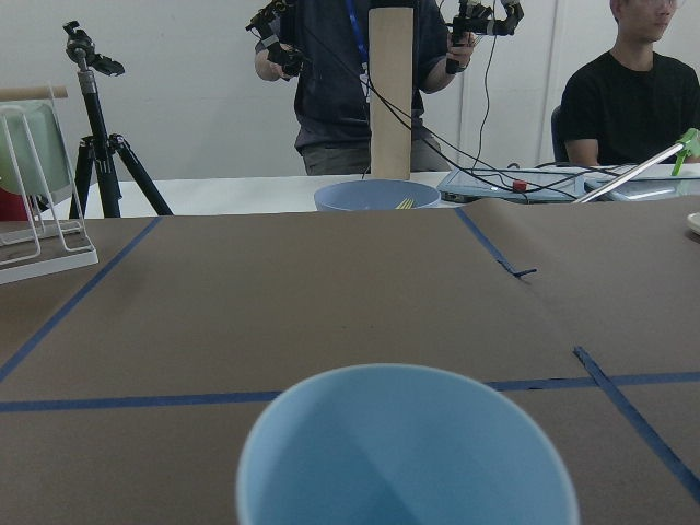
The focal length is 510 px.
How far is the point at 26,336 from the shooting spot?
1.300ft

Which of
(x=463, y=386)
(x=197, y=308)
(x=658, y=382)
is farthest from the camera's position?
(x=197, y=308)

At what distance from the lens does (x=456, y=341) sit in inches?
14.85

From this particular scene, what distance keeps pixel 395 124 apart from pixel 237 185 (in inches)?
16.31

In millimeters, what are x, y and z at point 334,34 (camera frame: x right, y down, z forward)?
(-49, -688, 1514)

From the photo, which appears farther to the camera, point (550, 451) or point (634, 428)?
point (634, 428)

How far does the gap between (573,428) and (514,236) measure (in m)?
0.322

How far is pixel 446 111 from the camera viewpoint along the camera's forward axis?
8.165ft

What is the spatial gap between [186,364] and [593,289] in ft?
1.138

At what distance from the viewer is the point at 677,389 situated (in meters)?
0.318

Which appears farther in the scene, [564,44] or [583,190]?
[564,44]

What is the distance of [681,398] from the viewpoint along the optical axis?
12.21 inches

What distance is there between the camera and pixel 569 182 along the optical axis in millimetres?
1099

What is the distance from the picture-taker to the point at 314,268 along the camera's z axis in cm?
50.9

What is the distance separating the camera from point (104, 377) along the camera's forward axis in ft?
1.126

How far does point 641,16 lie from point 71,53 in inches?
60.88

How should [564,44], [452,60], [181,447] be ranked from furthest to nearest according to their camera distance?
[564,44] > [452,60] > [181,447]

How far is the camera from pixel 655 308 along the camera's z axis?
0.417 metres

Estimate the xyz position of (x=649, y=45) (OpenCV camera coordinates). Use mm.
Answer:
(942, -695, 1596)

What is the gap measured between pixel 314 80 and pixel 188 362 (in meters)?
1.373

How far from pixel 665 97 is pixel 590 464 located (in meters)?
1.753

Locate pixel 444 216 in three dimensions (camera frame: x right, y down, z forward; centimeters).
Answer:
(12.2, -6.4, 66.0)
